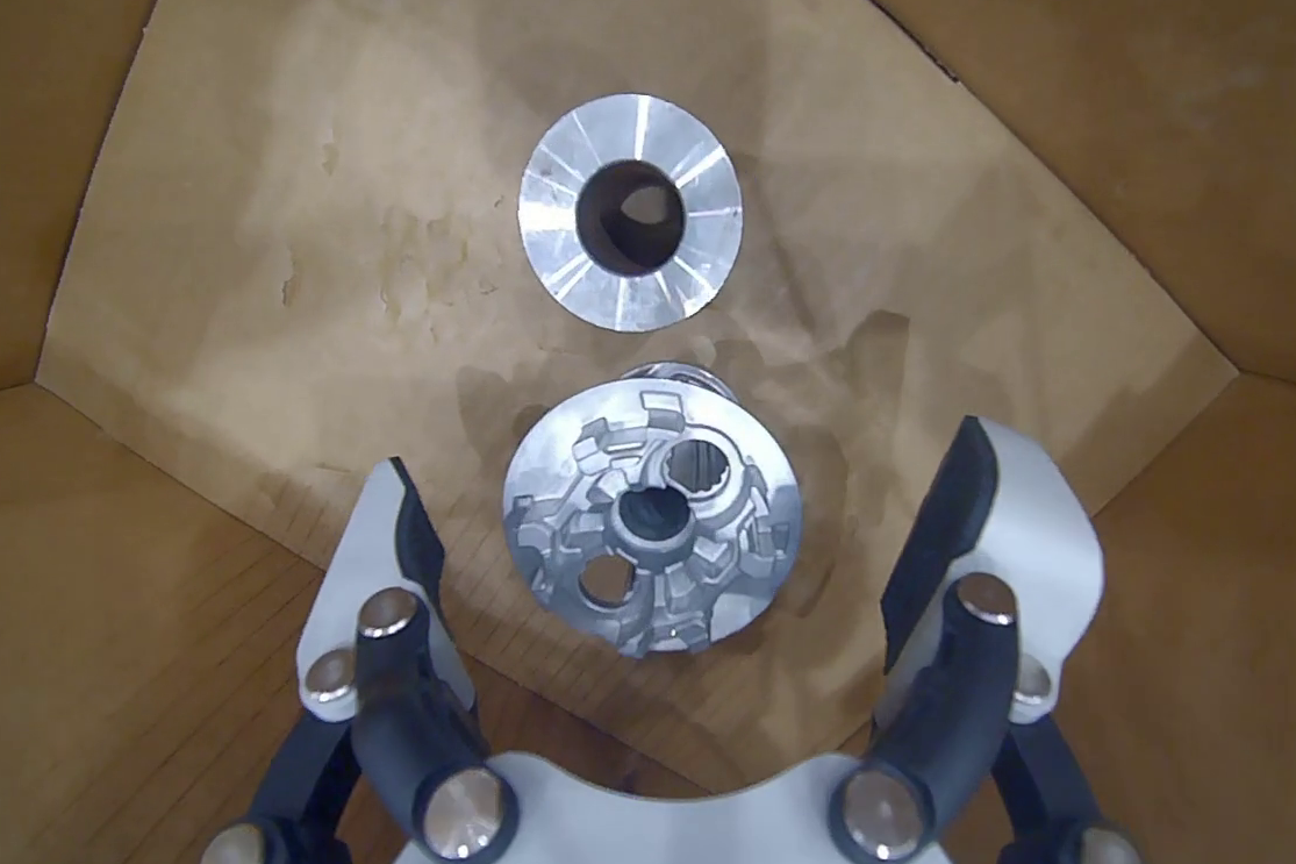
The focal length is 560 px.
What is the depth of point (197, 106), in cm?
13.5
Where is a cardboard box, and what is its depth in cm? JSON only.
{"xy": [1137, 26], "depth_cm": 7.3}
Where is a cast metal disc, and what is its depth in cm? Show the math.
Position in the image: (650, 538)
Edge pixels: (528, 580), (778, 447)
Span in pixels = √((778 - 528)² + (580 - 447)²) = 283 px
True span ≈ 5.4 cm
Distance from the camera = focal length · true span / span in pixels = 560 · 5.4 / 283 = 10.7 cm
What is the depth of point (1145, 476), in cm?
15.4
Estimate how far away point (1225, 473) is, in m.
0.133
